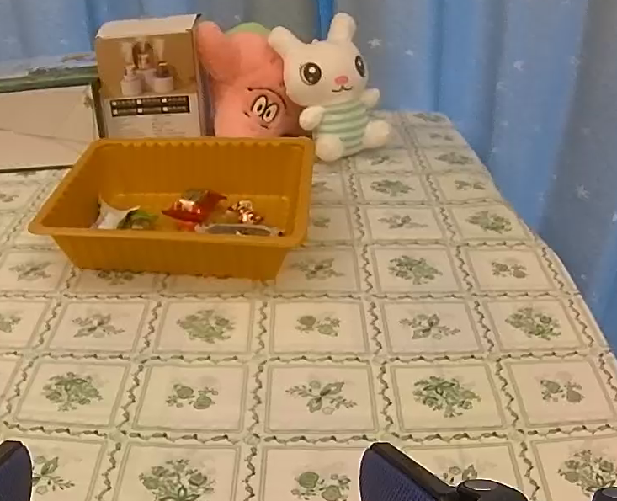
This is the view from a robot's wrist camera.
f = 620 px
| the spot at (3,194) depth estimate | 78.5 centimetres. |
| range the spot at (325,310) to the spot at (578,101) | 70.7 centimetres. |
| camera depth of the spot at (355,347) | 54.3 centimetres. |
